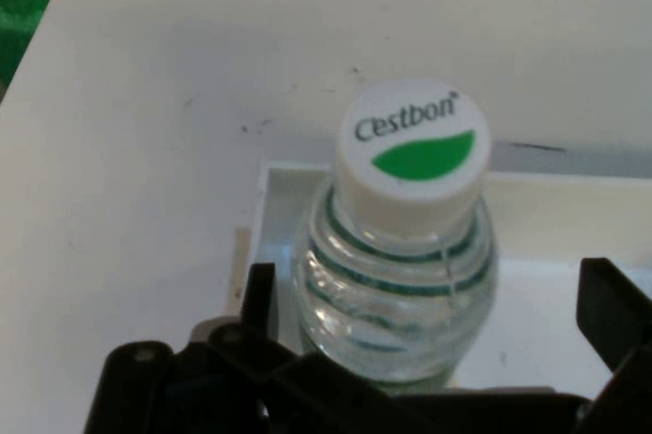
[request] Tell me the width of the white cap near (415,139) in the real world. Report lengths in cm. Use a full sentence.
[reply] The real width of the white cap near (415,139) is roughly 3.0 centimeters.
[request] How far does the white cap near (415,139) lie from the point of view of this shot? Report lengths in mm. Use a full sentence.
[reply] The white cap near (415,139) lies at roughly 138 millimeters from the camera.
